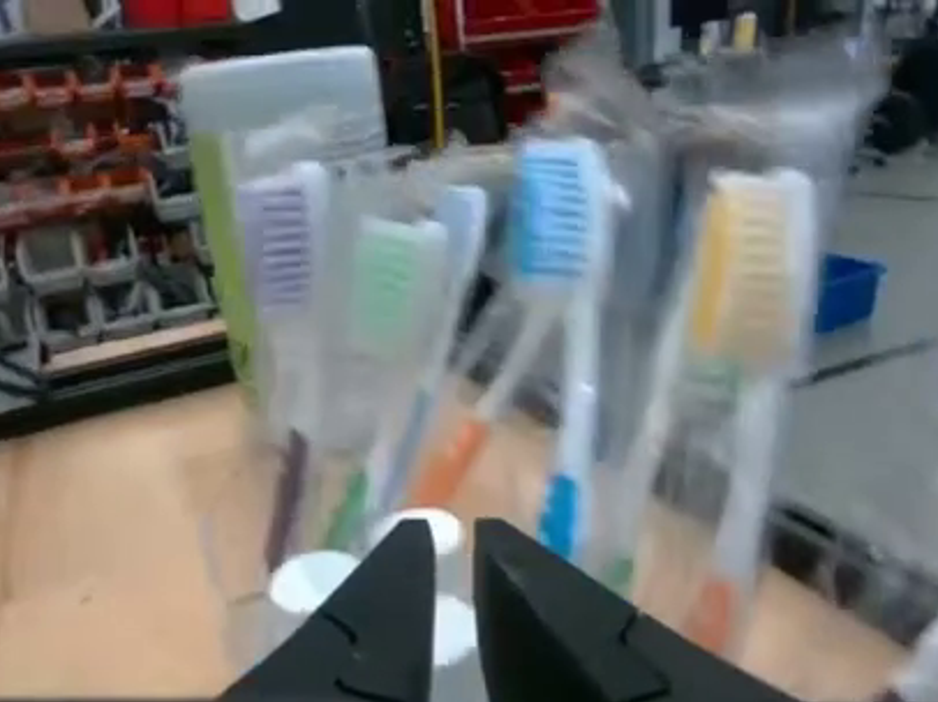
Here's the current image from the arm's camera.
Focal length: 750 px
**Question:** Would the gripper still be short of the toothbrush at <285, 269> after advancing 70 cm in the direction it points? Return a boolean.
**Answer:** False

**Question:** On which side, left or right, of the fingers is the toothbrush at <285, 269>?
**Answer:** Left.

